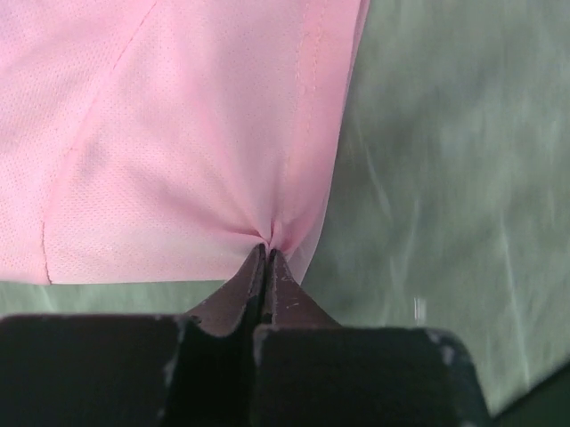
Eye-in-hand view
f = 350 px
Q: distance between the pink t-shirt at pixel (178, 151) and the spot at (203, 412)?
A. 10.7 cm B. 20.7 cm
A
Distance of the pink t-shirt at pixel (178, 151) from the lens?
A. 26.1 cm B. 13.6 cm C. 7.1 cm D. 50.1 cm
B
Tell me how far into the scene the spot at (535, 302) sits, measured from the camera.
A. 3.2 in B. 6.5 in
B
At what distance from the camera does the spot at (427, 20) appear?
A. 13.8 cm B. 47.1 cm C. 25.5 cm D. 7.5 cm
A
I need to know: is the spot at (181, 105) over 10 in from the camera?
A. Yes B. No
B
